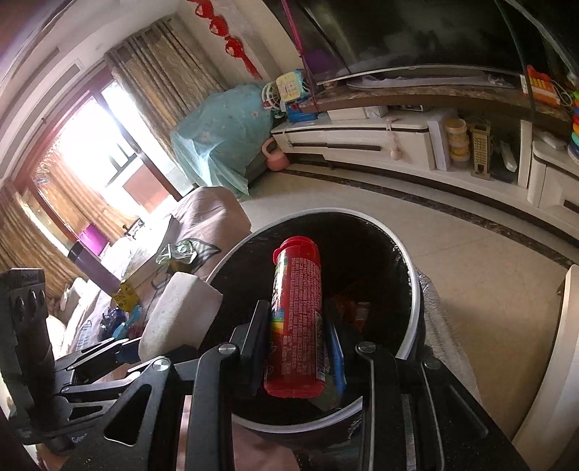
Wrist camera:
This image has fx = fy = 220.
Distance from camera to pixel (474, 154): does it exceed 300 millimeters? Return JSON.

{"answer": true}

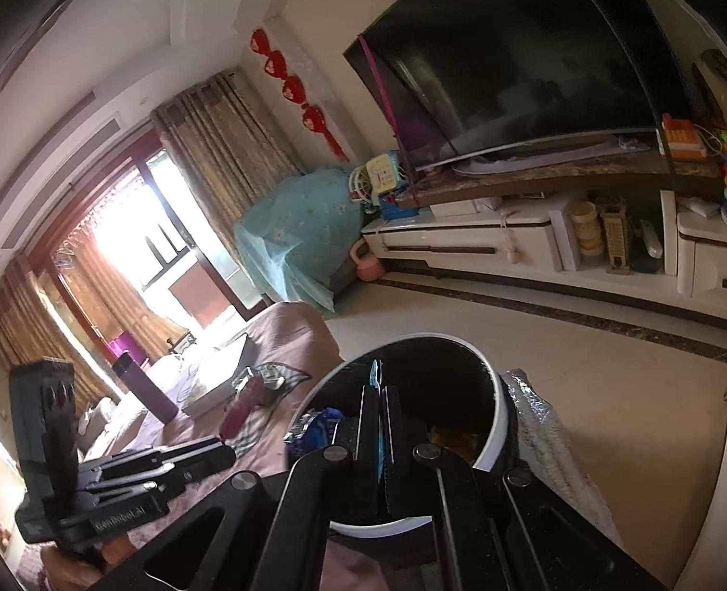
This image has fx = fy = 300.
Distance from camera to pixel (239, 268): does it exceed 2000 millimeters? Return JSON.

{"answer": true}

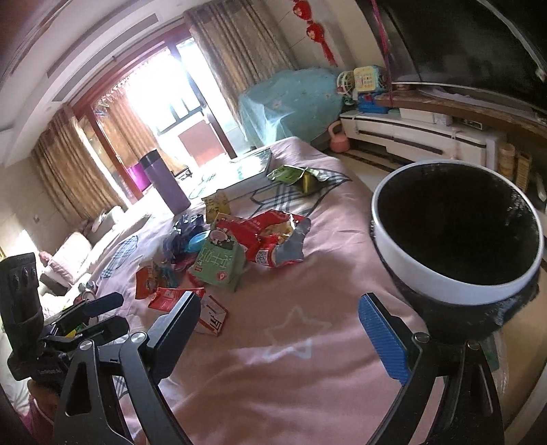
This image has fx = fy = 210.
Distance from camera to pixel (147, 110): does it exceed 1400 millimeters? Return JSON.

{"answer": true}

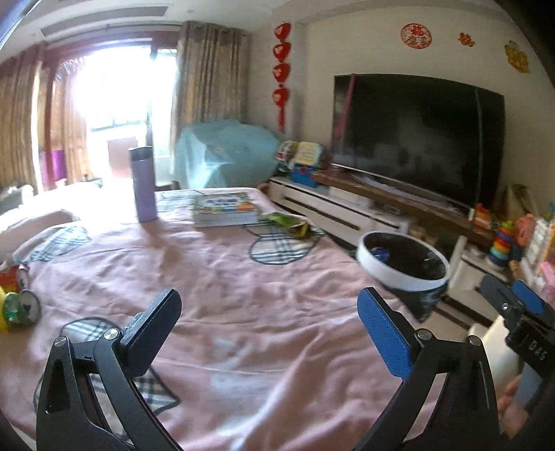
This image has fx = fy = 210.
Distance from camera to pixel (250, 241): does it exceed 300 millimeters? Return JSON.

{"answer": true}

